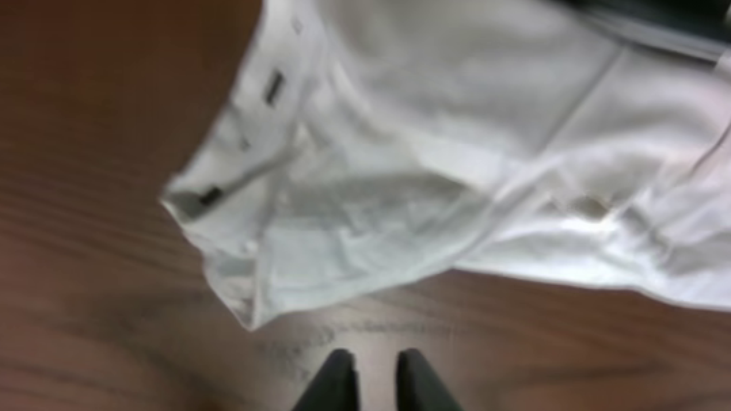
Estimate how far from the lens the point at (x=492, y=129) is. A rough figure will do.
Approx. 7 in.
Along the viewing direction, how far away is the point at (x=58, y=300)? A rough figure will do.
Approx. 9 in.
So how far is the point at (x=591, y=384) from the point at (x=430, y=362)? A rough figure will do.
Approx. 4 in.
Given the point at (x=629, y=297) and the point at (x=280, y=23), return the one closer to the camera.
The point at (x=280, y=23).
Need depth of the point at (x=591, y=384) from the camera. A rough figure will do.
Approx. 9 in.
